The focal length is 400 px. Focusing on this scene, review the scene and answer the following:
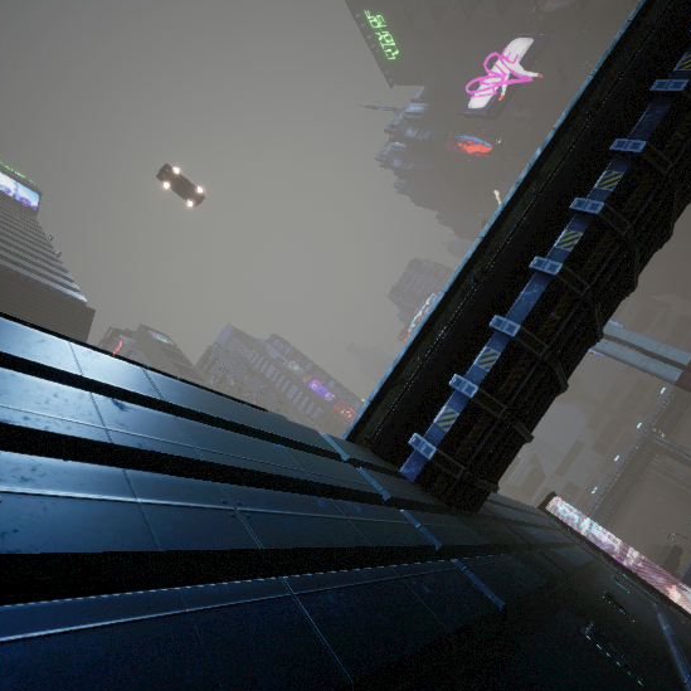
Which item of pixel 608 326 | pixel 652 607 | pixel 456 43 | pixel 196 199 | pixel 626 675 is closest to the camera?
pixel 626 675

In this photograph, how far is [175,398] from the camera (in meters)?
4.10

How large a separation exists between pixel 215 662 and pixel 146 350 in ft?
257

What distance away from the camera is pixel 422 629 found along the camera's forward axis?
291cm

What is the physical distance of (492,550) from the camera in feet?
22.6

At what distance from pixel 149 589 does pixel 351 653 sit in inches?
45.5

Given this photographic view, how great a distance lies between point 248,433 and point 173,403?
3.36 ft

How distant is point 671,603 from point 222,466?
66.9 ft

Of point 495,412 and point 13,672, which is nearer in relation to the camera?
point 13,672

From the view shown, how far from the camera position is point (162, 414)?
3.57 m

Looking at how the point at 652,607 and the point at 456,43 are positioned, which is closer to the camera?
the point at 652,607

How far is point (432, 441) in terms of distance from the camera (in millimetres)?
7359

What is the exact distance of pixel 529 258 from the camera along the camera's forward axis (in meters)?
7.70

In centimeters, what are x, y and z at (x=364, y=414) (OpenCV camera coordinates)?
(37, 137, 778)

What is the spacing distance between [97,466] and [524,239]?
25.1 ft

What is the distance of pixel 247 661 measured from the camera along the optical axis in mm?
1771

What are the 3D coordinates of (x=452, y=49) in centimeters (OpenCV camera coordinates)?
(1857, -5101, 7042)

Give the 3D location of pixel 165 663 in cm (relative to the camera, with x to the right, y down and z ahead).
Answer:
(-69, 123, 154)

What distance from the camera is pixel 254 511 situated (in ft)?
9.86

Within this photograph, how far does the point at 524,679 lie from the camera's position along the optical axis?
12.0ft

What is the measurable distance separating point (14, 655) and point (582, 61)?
78445mm

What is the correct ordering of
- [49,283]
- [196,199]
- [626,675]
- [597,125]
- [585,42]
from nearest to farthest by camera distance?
[626,675] < [597,125] < [49,283] < [196,199] < [585,42]

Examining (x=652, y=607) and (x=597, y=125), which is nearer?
(x=597, y=125)
